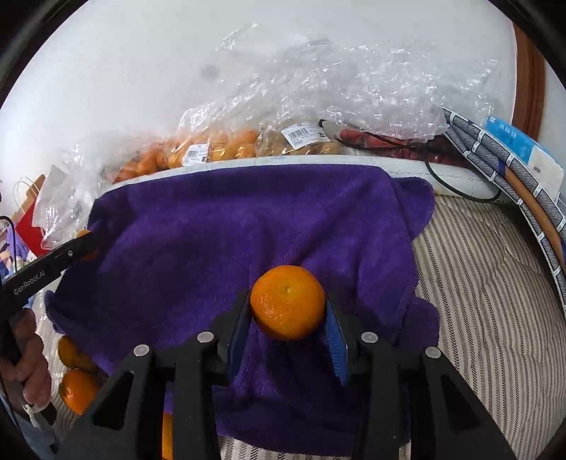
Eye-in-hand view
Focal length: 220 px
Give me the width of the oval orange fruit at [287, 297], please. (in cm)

approx. 3.7 centimeters

